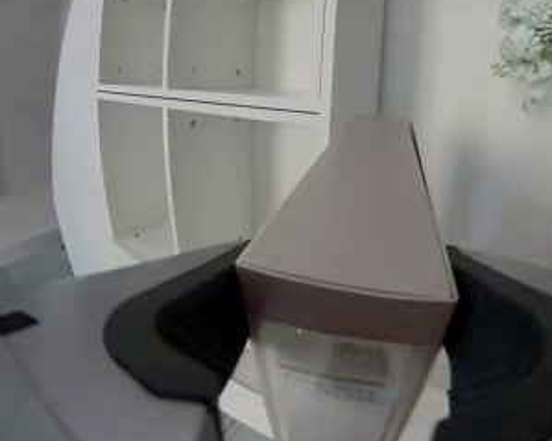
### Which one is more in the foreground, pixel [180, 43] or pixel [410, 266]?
pixel [410, 266]

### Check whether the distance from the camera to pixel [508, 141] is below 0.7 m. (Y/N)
Y

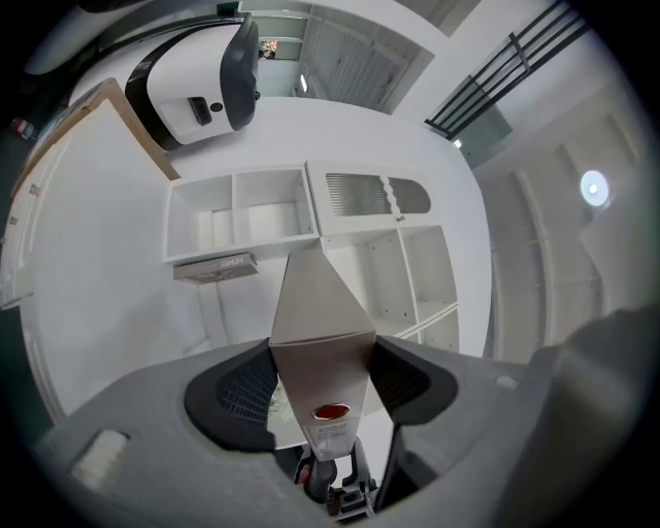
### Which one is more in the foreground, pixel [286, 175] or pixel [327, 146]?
pixel [286, 175]

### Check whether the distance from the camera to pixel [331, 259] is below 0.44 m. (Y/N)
N

